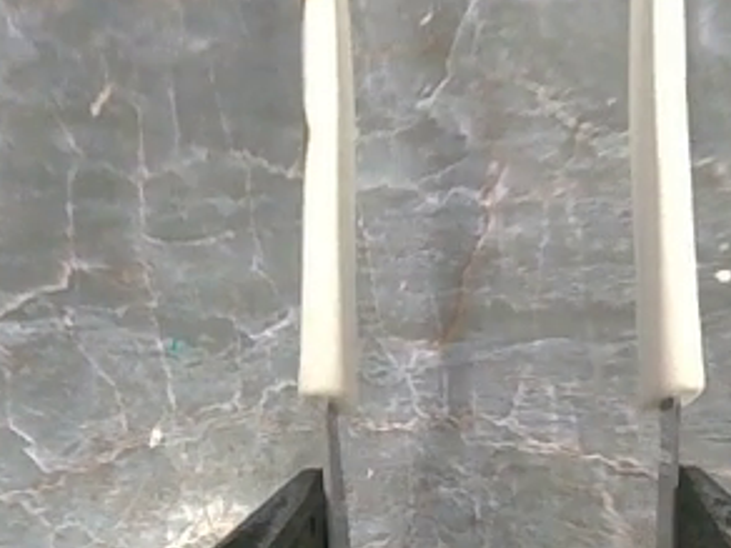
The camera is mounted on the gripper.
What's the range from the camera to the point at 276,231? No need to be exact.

Maybe 9 in.

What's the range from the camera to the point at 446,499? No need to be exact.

Maybe 8 in.

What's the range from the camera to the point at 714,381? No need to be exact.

Maybe 9 in.

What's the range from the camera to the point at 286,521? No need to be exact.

Maybe 5 in.

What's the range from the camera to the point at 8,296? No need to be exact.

Maybe 9 in.

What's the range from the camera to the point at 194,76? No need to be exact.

Maybe 9 in.

